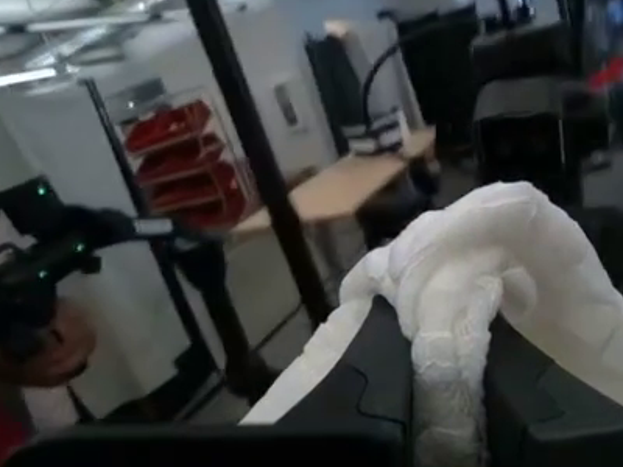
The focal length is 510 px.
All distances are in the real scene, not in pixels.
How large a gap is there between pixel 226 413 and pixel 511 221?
2807 millimetres

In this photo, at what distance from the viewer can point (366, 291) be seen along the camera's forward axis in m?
0.107

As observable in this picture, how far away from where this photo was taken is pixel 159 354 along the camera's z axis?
2.684m

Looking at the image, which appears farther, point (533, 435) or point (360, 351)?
point (360, 351)

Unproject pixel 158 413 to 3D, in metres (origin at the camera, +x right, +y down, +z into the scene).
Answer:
(-0.748, 0.892, 2.632)

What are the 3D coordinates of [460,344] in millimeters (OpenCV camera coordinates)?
(24, 18, 80)

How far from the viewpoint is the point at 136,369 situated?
2524 mm

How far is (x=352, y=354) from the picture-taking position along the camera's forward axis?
0.076 m

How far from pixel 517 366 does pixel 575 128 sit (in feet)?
0.719

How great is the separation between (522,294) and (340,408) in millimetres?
58

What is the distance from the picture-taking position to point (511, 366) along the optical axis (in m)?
0.070

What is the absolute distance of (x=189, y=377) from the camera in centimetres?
288.2

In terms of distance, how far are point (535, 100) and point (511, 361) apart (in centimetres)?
21.6

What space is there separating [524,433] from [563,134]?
22.8 centimetres

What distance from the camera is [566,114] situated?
244mm

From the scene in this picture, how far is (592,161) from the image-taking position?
0.854 ft

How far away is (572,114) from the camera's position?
0.243 meters

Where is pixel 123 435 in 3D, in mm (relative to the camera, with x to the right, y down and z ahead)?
(-13, 14, 37)

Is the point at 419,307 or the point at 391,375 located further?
the point at 419,307

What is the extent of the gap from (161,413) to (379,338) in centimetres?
282.0

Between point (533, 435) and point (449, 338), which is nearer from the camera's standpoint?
point (533, 435)
